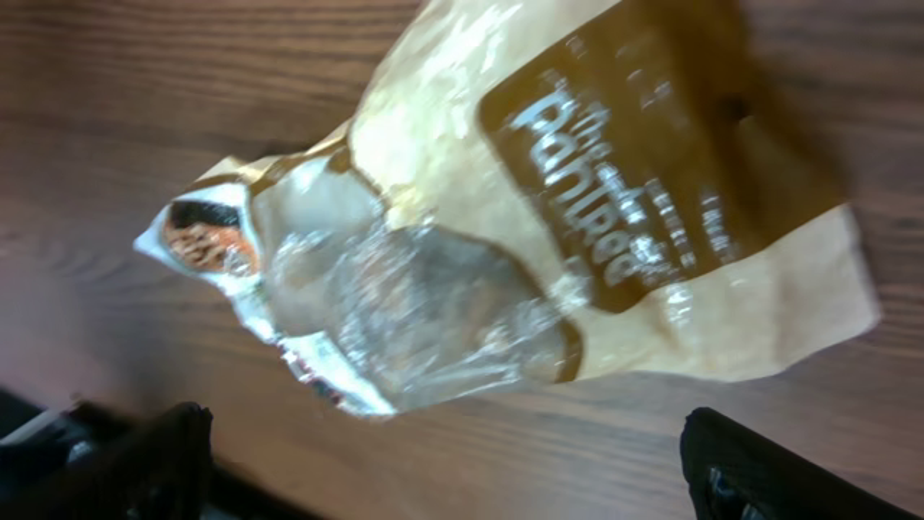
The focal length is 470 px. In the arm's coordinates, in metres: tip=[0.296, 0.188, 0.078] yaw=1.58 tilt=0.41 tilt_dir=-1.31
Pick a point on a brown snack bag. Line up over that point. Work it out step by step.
Brown snack bag: at (578, 246)
Where the gripper would land: (530, 293)
Gap right in the picture ≈ 0.012 m
Gap up in the picture ≈ 0.018 m
Picture right, in the arm's axes = (cos(yaw), sin(yaw)) = (cos(1.58), sin(1.58)) = (-0.009, 1.000)
Picture up, in the arm's axes = (-sin(yaw), cos(yaw)) = (-1.000, -0.009)
Move = gap right × picture right + gap up × picture up = 0.012 × (-0.009, 1.000) + 0.018 × (-1.000, -0.009) = (-0.018, 0.012) m
New position = tip + move = (0.296, 0.188) + (-0.018, 0.012) = (0.278, 0.200) m
Distance to move = √((-0.018)² + 0.012²) = 0.022 m
Lined up to begin with (within 0.02 m)? 0.022 ≥ 0.02, so no
